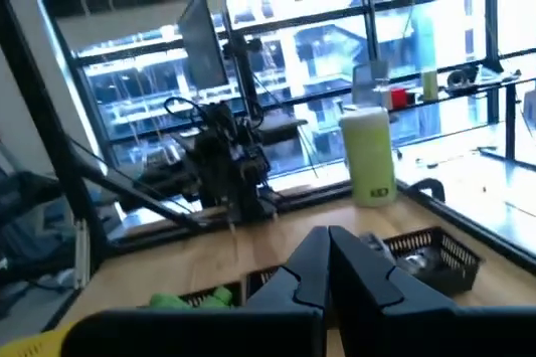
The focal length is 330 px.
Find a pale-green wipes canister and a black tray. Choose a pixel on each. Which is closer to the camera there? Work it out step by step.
Pale-green wipes canister: at (365, 126), depth ≈ 68.0 cm
Black tray: at (450, 280), depth ≈ 41.1 cm
Compare the depths: 41.1 < 68.0
Closer: black tray
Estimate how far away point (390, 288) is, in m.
0.06
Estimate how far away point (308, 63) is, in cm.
359.4
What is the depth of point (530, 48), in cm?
405.2
